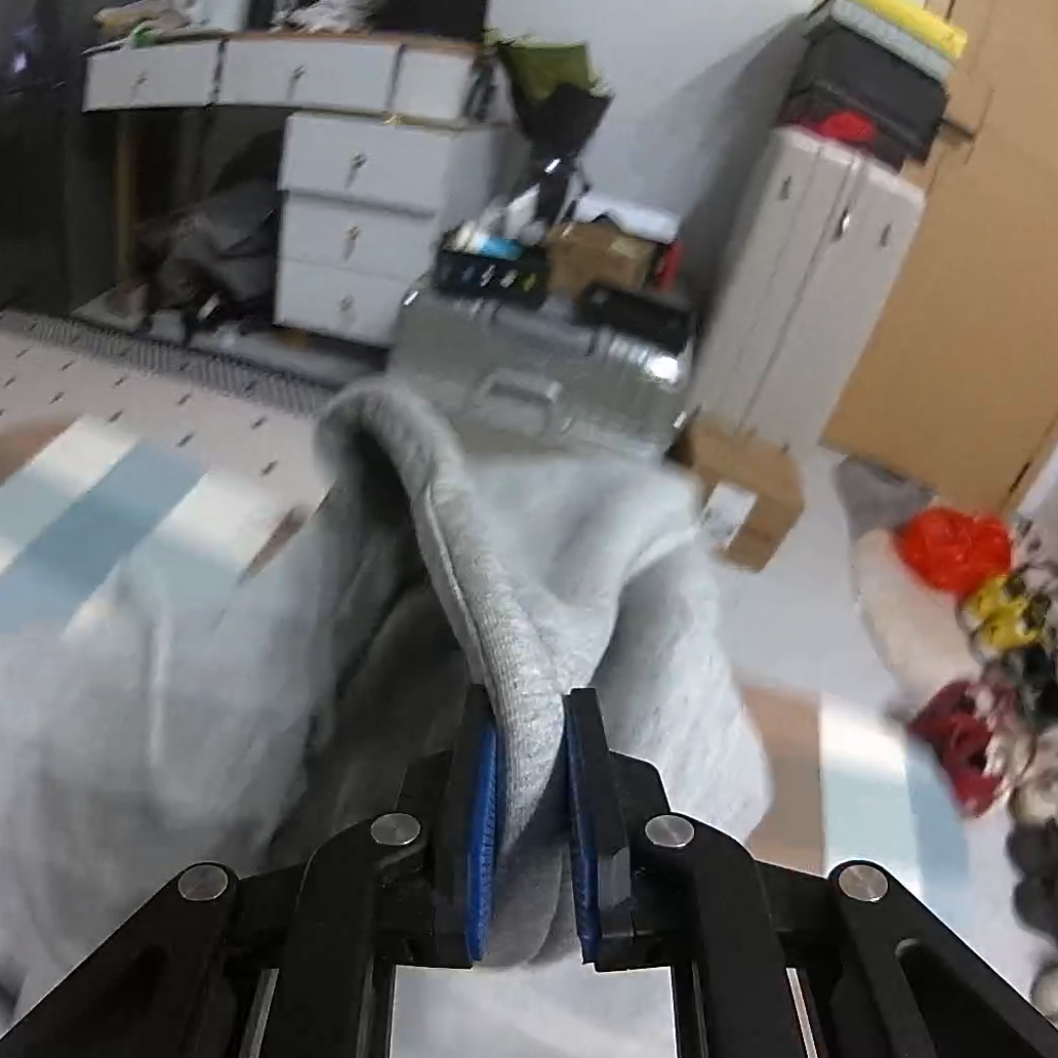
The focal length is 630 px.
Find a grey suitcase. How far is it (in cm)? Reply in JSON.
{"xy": [544, 377], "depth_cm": 87.9}
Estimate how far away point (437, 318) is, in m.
0.862
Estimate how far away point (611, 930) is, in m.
0.061
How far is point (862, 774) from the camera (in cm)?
26.5
